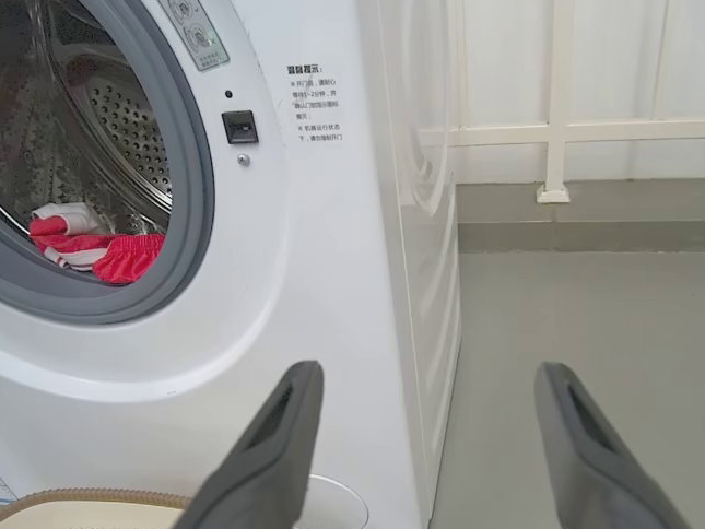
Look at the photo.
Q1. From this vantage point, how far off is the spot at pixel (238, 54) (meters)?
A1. About 0.359 meters.

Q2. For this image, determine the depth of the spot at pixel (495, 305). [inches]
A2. About 38.1 inches.

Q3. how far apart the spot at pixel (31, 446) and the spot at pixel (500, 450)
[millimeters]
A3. About 542 millimeters.

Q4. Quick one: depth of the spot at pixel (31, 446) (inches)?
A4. About 24.1 inches.

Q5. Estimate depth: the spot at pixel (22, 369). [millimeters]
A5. About 562 millimeters.

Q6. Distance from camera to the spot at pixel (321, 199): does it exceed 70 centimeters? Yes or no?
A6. No.

